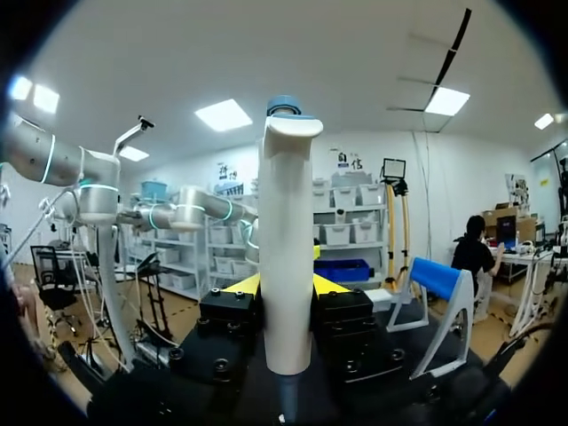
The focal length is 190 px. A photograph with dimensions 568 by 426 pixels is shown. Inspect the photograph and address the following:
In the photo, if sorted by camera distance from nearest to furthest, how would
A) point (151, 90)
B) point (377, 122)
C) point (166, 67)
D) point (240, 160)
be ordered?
1. point (166, 67)
2. point (151, 90)
3. point (377, 122)
4. point (240, 160)

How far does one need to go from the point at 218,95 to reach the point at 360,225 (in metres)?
2.20

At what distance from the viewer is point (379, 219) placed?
2.31 meters

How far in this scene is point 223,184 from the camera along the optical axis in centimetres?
307.4

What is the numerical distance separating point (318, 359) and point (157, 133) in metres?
3.38

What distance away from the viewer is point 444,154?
87.50 inches

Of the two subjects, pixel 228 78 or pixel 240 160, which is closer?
pixel 228 78

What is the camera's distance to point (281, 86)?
5.702 ft

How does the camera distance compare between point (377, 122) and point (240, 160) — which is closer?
point (377, 122)

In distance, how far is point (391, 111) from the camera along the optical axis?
2.02 meters

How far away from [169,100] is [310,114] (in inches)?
72.78

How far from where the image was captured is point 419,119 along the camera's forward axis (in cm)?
207.1

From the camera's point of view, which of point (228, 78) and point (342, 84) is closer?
point (228, 78)

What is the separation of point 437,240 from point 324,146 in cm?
230.2

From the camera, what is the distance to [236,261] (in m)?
2.20

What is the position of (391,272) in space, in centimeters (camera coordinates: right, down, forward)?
(112.9, 70.3, 172.2)

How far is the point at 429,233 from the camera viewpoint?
2.15 metres

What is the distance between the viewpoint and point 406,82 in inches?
55.58

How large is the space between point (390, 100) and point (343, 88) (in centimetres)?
67.0

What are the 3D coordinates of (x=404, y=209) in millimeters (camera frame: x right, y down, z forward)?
(1402, 32, 1946)

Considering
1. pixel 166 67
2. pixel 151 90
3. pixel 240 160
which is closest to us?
pixel 166 67

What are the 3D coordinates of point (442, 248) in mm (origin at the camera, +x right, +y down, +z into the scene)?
(2344, 620, 2071)

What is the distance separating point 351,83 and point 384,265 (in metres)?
2.28
